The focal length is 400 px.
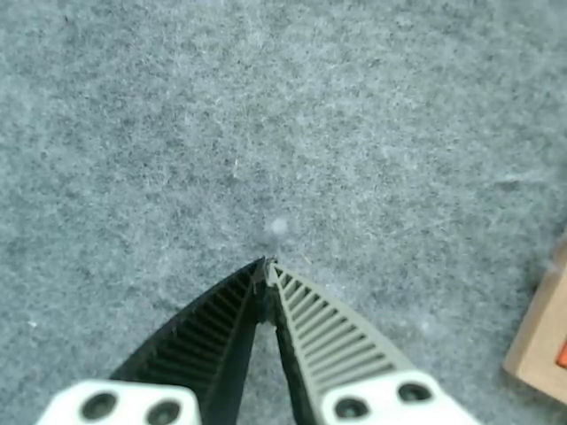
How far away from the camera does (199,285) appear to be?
0.435 ft

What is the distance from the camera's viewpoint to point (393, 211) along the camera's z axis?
135 mm

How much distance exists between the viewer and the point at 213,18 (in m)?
0.142

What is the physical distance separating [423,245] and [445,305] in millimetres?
21

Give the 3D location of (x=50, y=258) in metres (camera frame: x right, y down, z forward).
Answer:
(-0.078, 0.015, 0.136)

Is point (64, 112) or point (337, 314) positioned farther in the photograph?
point (64, 112)

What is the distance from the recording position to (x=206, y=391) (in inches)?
3.13

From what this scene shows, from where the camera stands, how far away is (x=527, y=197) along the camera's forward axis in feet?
0.442

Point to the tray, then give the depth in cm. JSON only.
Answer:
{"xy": [540, 346], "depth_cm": 12.3}

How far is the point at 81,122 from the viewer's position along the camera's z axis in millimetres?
140

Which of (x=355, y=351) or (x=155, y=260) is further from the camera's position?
(x=155, y=260)

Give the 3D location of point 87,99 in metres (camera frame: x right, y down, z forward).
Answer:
(-0.068, -0.040, 0.141)

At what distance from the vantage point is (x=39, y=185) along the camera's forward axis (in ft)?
0.453

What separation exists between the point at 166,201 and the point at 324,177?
0.178 feet

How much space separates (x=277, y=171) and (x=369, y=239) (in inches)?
1.52

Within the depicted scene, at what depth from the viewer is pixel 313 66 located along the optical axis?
0.139 meters

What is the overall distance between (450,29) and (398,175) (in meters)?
0.054
